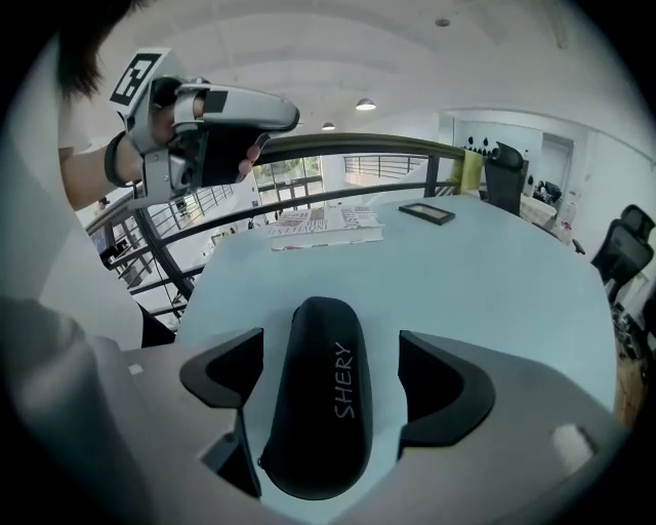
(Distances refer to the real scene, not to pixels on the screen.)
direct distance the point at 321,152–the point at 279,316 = 54.3 centimetres.
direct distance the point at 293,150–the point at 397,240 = 43.9 centimetres.
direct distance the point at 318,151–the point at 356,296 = 51.5 centimetres.
